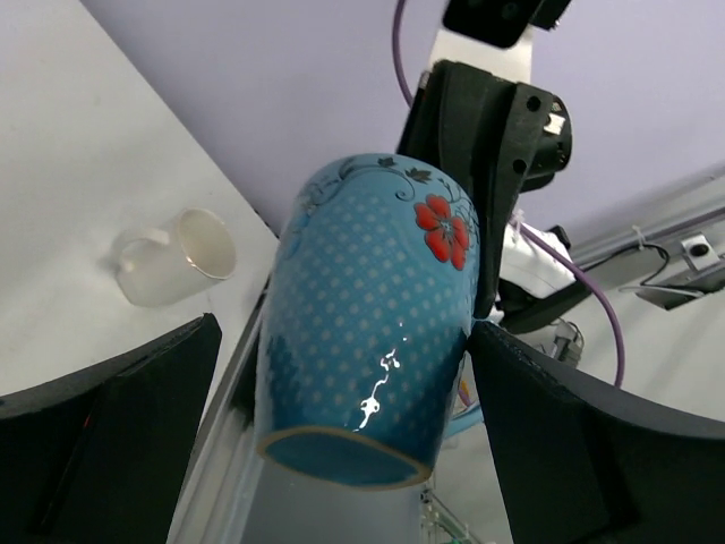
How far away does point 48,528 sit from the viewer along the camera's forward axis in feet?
0.241

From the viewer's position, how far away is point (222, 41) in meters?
0.657

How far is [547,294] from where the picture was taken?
51.7 centimetres

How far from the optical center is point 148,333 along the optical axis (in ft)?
1.589

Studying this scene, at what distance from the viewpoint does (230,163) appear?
0.773 meters

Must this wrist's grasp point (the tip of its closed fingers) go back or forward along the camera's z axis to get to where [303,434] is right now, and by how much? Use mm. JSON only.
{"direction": "back", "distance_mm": 28}

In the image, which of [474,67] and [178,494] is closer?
[178,494]

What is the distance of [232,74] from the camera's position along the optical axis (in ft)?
2.243

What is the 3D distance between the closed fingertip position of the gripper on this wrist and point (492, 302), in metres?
0.071

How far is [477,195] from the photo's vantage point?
0.671 ft

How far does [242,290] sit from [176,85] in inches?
13.75

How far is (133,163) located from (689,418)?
2.055ft

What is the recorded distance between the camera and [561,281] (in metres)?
0.505

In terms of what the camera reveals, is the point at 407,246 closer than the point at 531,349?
No

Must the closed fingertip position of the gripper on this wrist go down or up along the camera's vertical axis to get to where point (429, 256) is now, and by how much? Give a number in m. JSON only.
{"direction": "up", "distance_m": 0.024}

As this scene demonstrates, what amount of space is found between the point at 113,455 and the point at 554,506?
0.088 m

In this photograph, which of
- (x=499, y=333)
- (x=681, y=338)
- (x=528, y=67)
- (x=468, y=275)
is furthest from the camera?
(x=681, y=338)

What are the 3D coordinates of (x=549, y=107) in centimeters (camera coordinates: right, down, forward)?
(9.3, -8.3, 21.7)

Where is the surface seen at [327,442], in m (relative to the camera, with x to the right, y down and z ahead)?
(-0.009, 0.047, 0.123)

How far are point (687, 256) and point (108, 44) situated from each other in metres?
0.928

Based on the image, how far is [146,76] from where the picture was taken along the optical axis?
69.6cm

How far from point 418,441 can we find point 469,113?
0.515ft

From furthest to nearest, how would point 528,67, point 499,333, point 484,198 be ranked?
point 528,67 → point 484,198 → point 499,333

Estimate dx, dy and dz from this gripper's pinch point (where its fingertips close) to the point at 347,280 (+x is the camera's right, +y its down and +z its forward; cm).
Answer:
(0.2, -1.6, -1.5)

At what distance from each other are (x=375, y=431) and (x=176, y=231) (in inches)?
14.42

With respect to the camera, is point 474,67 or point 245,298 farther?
point 245,298

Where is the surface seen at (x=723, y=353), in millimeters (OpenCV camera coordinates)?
(769, 166, 930)
